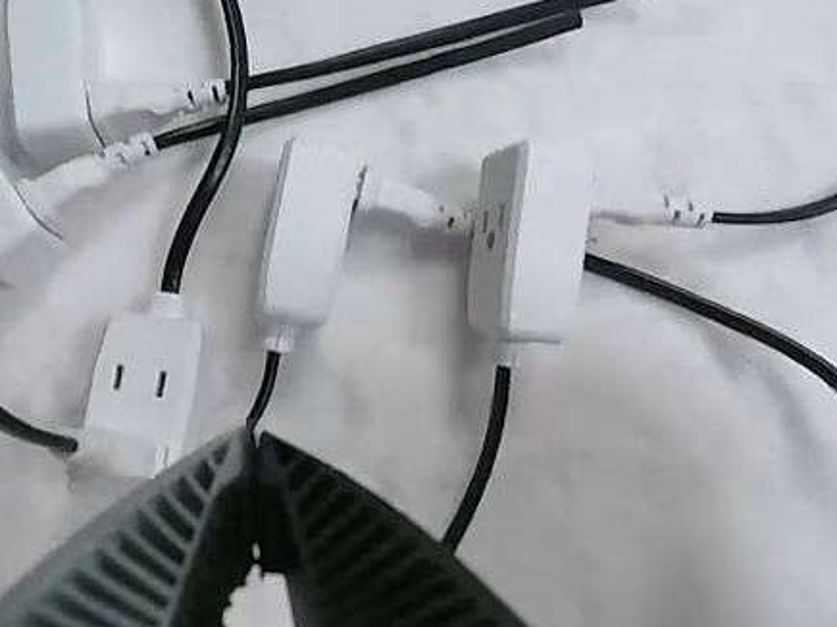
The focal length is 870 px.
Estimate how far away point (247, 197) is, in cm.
25.8
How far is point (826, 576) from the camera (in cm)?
22.6
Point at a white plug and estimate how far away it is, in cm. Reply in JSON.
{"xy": [308, 227], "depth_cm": 22.5}
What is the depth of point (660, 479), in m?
0.23
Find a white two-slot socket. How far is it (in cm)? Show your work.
Location: (139, 391)
Edge pixels: (97, 364), (194, 389)
Size in the image = √((194 - 97)² + (389 - 364)²) = 100 px
Physical size ≈ 2.7 cm
Depth = focal length · physical size / size in the image = 870 · 2.7 / 100 = 23.5 cm
